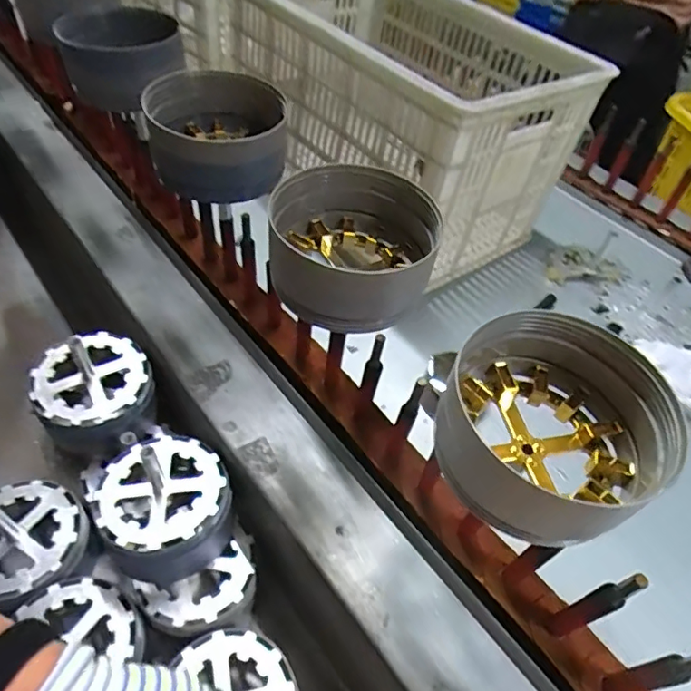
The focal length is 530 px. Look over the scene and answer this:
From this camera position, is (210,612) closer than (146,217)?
Yes

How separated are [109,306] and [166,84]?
3.083 feet

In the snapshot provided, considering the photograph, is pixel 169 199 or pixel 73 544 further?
pixel 169 199

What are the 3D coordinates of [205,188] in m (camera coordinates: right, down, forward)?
(-0.136, -0.153, 0.512)

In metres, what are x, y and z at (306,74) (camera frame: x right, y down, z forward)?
(-0.052, -0.359, 0.697)

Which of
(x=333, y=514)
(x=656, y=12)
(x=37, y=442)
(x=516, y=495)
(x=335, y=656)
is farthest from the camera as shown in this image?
(x=656, y=12)

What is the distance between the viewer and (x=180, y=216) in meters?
0.773

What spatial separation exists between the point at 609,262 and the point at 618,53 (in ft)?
3.203

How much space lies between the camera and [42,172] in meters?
0.958

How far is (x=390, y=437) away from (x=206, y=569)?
0.814 ft

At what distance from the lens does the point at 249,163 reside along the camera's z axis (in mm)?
500

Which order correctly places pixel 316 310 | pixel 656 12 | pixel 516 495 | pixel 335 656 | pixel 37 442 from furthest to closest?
pixel 656 12 → pixel 37 442 → pixel 335 656 → pixel 316 310 → pixel 516 495

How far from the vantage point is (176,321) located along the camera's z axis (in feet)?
2.156

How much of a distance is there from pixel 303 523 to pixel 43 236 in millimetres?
1001

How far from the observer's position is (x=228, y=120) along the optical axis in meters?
0.572

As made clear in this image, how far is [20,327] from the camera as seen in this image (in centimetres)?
122.7

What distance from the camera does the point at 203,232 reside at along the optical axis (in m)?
0.700

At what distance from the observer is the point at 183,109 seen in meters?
0.554

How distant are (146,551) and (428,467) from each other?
0.281 meters

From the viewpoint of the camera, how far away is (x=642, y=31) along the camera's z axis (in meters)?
1.363

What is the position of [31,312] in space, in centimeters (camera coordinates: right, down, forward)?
(-73.4, -7.7, 122.9)

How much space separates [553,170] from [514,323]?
49.2 cm

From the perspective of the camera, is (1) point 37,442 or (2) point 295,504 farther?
(1) point 37,442
